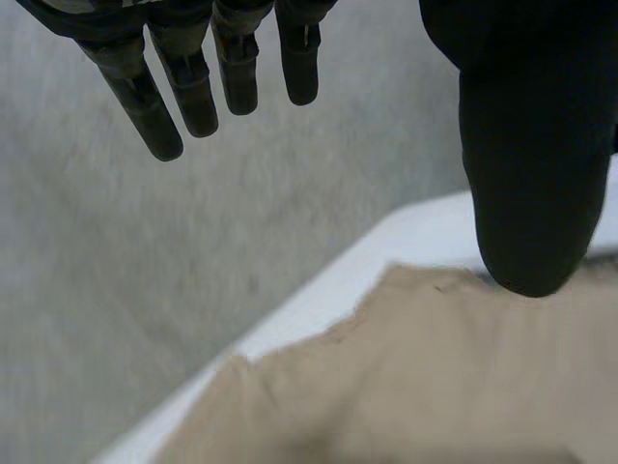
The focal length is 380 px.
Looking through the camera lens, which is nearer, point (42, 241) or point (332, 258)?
point (42, 241)

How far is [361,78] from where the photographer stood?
38.63 inches

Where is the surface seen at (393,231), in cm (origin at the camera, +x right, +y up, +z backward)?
(18.5, 0.8, -84.3)

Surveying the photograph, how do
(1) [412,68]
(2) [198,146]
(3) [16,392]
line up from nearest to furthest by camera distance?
(3) [16,392], (2) [198,146], (1) [412,68]

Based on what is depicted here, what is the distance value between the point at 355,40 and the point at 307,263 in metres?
0.611

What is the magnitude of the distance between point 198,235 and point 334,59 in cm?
56.6

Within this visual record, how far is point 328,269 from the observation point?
32.39 inches

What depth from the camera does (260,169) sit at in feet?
2.549

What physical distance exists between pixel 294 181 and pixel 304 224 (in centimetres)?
9.7

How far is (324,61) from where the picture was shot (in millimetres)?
914

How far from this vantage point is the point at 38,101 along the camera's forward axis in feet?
1.877

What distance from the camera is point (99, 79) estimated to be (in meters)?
0.625

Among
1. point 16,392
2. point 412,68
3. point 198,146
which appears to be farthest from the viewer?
point 412,68

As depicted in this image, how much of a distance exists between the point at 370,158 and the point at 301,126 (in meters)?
0.210

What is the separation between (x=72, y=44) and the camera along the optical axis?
0.607 m

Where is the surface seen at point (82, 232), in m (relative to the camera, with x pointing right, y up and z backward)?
(-0.353, 0.004, -0.584)

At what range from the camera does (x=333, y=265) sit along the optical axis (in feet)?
2.728

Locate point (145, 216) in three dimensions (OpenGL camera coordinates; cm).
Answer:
(-27.8, 3.2, -63.9)

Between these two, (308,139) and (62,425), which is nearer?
(62,425)

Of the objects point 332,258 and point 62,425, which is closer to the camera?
point 62,425

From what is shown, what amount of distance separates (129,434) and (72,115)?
1.667ft

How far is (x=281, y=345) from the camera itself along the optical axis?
0.613 m

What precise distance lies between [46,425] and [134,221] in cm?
31.7
